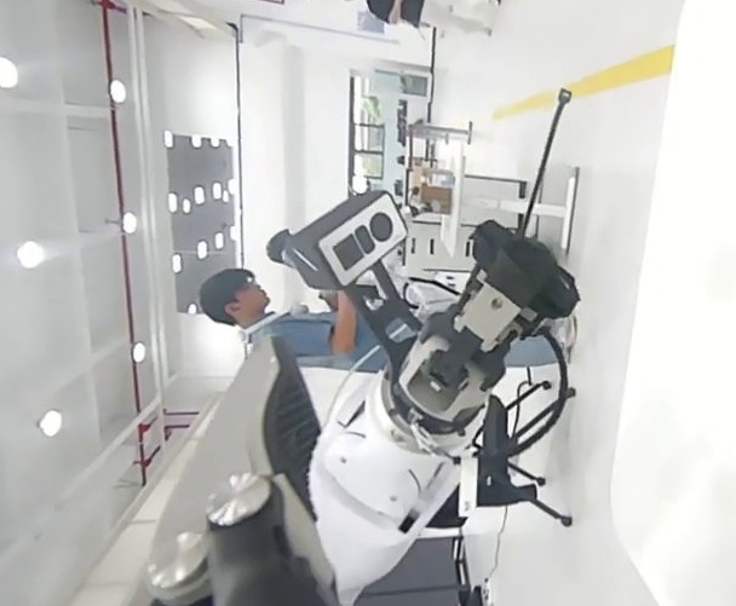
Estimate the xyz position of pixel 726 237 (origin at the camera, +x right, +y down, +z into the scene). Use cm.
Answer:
(27.3, -5.1, 35.6)

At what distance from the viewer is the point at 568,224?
264.0 cm

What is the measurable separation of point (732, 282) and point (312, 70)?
6.88 meters

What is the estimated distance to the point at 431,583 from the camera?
14.788 feet

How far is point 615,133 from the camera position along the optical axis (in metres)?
2.11

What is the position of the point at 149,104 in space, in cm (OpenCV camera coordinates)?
(-212.5, -211.5, 682.6)

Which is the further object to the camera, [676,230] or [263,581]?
[676,230]

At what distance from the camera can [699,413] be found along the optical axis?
0.38 metres

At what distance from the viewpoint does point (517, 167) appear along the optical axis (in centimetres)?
372.4

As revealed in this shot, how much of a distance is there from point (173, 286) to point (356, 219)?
23.259ft

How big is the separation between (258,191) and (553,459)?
514.6cm

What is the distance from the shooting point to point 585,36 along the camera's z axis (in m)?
2.53

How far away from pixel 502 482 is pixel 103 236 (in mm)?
5122

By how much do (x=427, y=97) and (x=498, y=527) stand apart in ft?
15.89

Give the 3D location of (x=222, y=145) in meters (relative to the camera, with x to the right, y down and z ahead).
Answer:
(-1.471, -1.762, 6.894)

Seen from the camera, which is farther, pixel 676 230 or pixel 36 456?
pixel 36 456

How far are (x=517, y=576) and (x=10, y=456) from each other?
4079mm

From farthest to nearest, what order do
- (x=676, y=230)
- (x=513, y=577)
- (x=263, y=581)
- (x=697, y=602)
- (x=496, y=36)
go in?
(x=496, y=36), (x=513, y=577), (x=676, y=230), (x=697, y=602), (x=263, y=581)

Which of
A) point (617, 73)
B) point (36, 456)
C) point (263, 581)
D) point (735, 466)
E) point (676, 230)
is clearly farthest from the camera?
point (36, 456)

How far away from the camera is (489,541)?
4300 millimetres

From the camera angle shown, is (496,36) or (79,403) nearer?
(496,36)

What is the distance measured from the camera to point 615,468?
21.18 inches

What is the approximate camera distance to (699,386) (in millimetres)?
382
